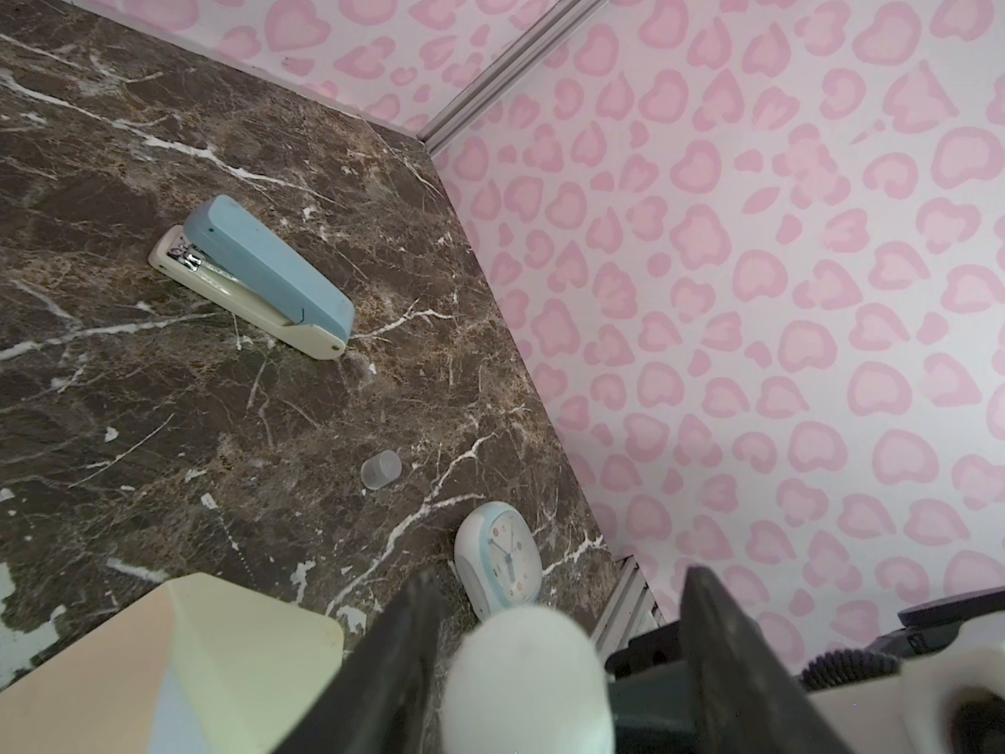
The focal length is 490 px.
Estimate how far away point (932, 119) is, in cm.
60.1
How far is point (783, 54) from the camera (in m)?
0.66
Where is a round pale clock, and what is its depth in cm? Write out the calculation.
Pixel: (496, 550)
Opposite edges: (456, 571), (536, 543)
Size in the image = √((536 − 456)² + (571 − 543)²) = 85 px
Actual size ≈ 8.8 cm
Depth = focal length × actual size / size in the image = 490 × 8.8 / 85 = 50.7 cm
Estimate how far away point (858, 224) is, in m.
0.64
